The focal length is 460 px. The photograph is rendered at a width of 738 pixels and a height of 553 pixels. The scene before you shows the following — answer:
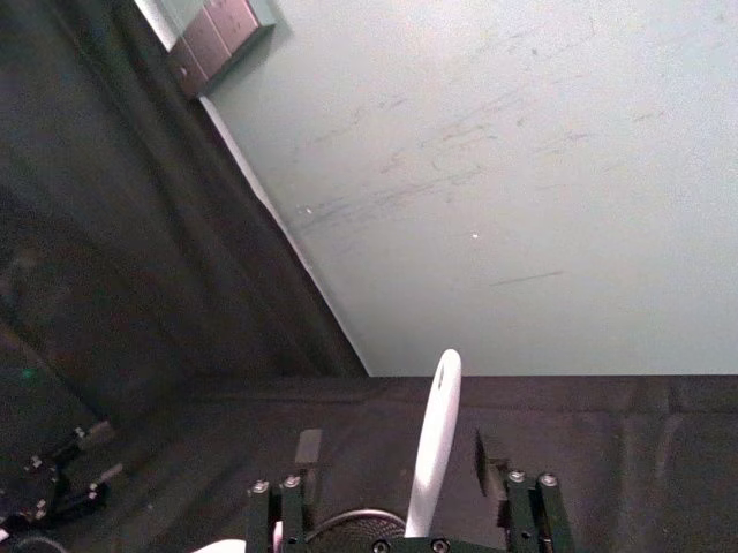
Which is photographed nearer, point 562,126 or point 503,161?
point 562,126

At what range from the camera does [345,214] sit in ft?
2.849

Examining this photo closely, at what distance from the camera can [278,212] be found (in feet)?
3.196

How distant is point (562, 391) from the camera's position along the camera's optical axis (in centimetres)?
37.3

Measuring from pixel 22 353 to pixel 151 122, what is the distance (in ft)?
1.570

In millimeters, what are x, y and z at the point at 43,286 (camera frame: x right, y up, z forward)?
(-579, -16, 801)

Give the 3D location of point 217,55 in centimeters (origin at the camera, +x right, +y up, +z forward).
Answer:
(-26.4, 38.7, 78.8)

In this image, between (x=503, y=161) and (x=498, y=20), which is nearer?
(x=498, y=20)

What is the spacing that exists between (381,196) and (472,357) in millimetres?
356

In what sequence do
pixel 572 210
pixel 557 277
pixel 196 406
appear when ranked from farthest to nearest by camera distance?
1. pixel 196 406
2. pixel 557 277
3. pixel 572 210

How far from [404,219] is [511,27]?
0.338m

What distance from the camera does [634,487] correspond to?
0.277m

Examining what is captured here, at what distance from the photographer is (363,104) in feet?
2.361

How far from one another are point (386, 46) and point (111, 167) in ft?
1.858

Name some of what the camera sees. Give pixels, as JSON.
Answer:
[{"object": "spoon", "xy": [437, 442]}]

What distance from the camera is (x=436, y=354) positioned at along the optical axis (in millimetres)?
927

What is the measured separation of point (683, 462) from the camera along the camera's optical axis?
0.275m

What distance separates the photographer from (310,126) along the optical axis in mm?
801
